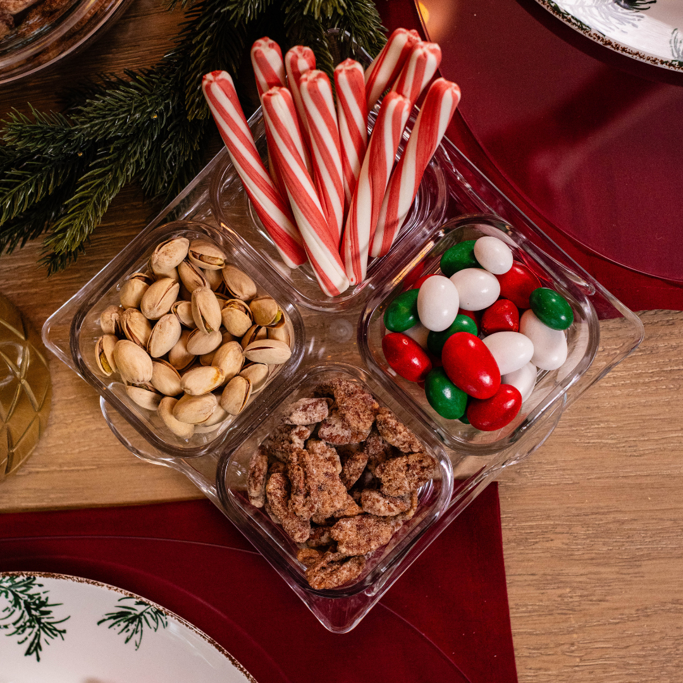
Which is closer: the red and white striped candy stick at 303,192, the square glass bowl at 284,548?
a: the red and white striped candy stick
b: the square glass bowl
-> a
width of the pile of pistachios at 192,336?
a: 8.8 cm
b: 13.2 cm
-> a
How far is the pile of candied pecans at 339,479 from me, looking through this camera?
a: 20.2 cm
b: 38.0 cm
-> b
What's the spatial distance between the bundle of candy sticks at 335,150 and the pile of candied pecans at 339,479?
a: 26.0 cm
b: 8.8 cm
c: 15.2 cm
d: 5.2 cm
-> c
What's the depth of the pile of colorful candies at 458,327 in this frame?
a: 18.7 cm
b: 36.6 cm
-> b
